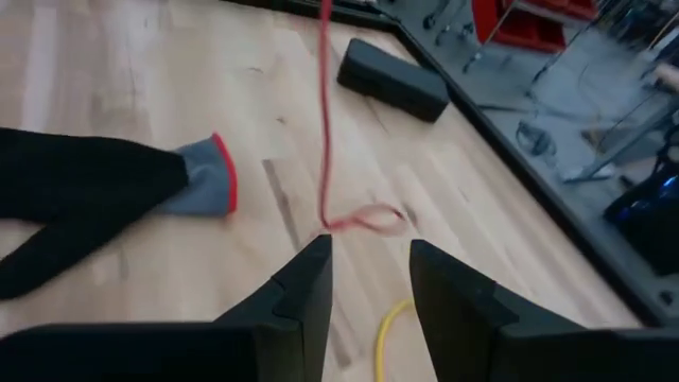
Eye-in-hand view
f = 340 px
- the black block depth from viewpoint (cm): 46.1
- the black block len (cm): 15.2
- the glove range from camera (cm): 23.4
